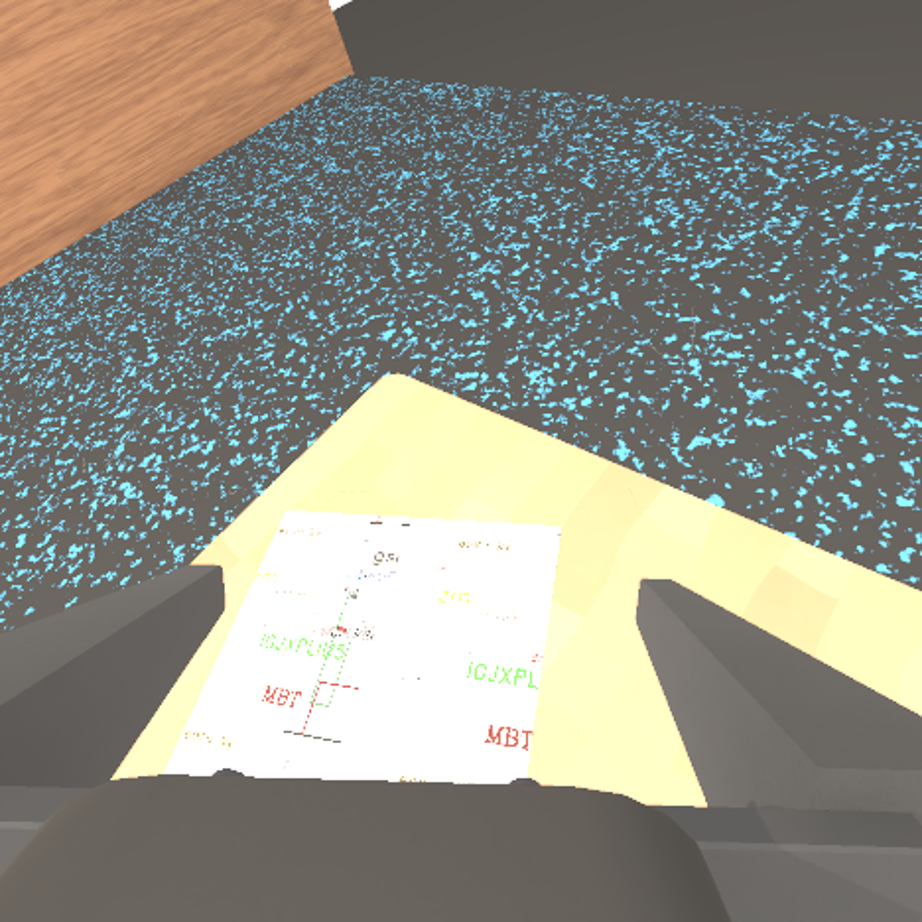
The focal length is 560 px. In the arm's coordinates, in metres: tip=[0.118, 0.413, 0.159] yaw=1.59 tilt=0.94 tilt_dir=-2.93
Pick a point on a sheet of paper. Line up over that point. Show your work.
Sheet of paper: at (381, 655)
Where the gripper would land if lowered straight down: (536, 747)
Offset right in the picture ≈ -0.092 m
Offset up in the picture ≈ 0.054 m
Picture right, in the arm's axes = (cos(yaw), sin(yaw)) = (cos(1.59), sin(1.59)) = (-0.019, 1.000)
Picture up, in the arm's axes = (-sin(yaw), cos(yaw)) = (-1.000, -0.019)
Move = offset right × picture right + offset up × picture up = -0.092 × (-0.019, 1.000) + 0.054 × (-1.000, -0.019) = (-0.052, -0.093) m
New position = tip + move = (0.118, 0.413) + (-0.052, -0.093) = (0.066, 0.320) m
Distance to move = √((-0.052)² + (-0.093)²) = 0.107 m
Lined up before the move (within 0.02 m)? 0.107 ≥ 0.02, so no
